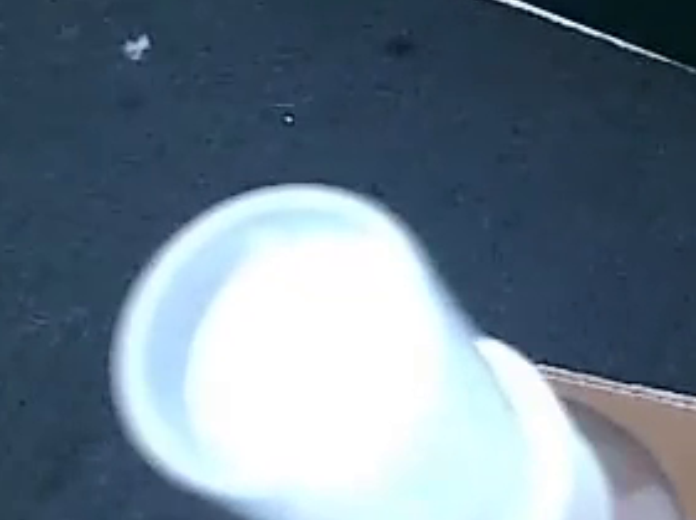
camera range to the spot at (x=635, y=105)	281 mm.
the spot at (x=283, y=147) vs the spot at (x=655, y=367) nearer	The spot at (x=655, y=367).
Euclidean distance the spot at (x=23, y=489) to the spot at (x=53, y=362)	30 mm.
the spot at (x=196, y=444) ↔ the spot at (x=456, y=139) distance	217 mm.
